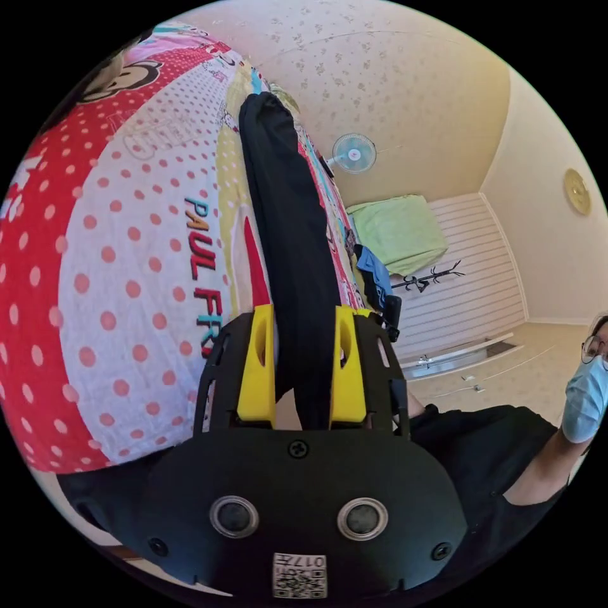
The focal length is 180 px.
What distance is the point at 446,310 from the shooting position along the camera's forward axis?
75.52 inches

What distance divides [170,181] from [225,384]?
147 mm

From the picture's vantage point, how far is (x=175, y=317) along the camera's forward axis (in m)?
0.085

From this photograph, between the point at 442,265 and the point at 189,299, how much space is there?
2621 mm

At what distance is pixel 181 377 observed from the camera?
8.3 centimetres

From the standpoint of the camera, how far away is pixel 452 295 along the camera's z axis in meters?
1.867

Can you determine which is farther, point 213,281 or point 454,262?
point 454,262

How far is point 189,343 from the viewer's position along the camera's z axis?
9.1 centimetres

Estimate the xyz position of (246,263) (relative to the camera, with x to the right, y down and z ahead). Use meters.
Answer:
(-0.054, -0.042, 0.154)

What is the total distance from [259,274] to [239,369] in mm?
115

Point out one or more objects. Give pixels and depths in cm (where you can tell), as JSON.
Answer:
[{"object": "black pants", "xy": [288, 240]}, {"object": "fan", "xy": [353, 152], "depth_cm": 103.8}, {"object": "bed", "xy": [126, 266]}, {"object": "bedsheet", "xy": [126, 285]}]

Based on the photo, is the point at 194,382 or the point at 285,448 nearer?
the point at 285,448

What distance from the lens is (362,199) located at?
1.839 m

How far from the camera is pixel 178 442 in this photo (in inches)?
3.21

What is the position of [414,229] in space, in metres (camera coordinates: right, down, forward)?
(1.297, -0.968, 1.791)

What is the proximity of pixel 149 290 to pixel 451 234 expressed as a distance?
2839 millimetres

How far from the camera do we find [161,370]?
0.073 m

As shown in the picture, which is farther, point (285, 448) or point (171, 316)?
point (171, 316)
